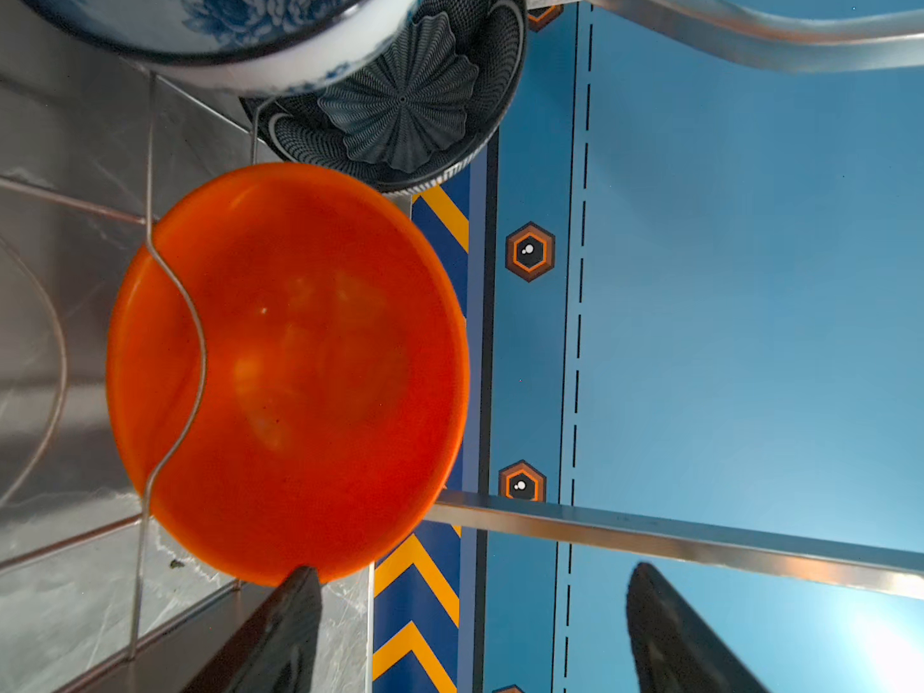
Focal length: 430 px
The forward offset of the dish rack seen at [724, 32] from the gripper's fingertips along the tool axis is 0.159 metres.
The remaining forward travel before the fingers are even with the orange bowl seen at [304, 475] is 0.048 metres.
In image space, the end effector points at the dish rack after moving up.
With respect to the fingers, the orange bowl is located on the left.
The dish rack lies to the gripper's right.
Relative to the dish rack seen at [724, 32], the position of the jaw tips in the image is lower.
